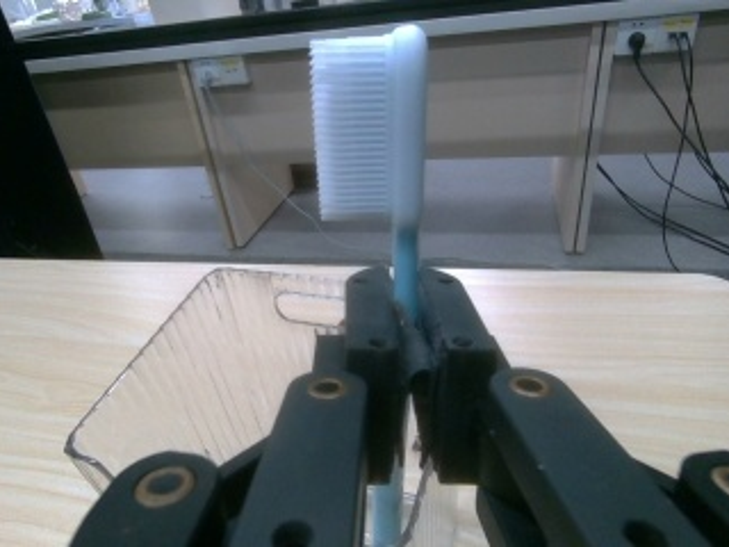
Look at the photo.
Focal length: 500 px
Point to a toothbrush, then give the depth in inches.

(x=402, y=172), 3.4 inches

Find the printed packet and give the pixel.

printed packet not found

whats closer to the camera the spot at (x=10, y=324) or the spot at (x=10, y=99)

spot at (x=10, y=324)

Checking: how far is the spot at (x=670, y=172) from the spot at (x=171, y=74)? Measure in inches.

71.3

